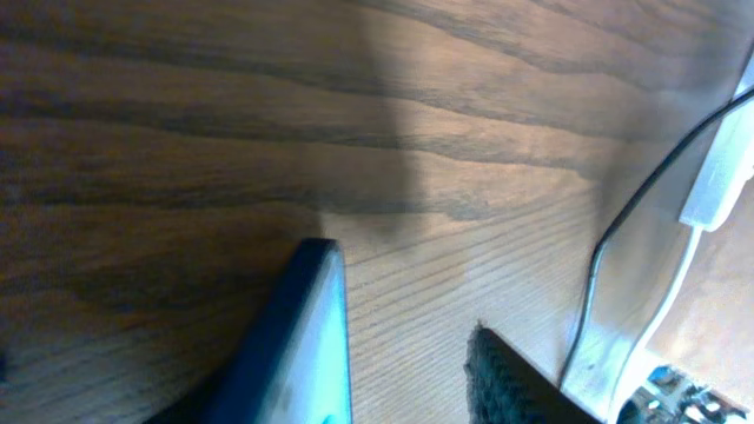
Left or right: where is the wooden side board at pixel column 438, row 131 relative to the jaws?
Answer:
right
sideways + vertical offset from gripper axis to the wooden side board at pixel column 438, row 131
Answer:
right: 1.7 cm, up: 4.6 cm
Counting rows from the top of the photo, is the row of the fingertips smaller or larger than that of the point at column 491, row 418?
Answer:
smaller
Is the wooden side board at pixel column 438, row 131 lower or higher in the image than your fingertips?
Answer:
higher
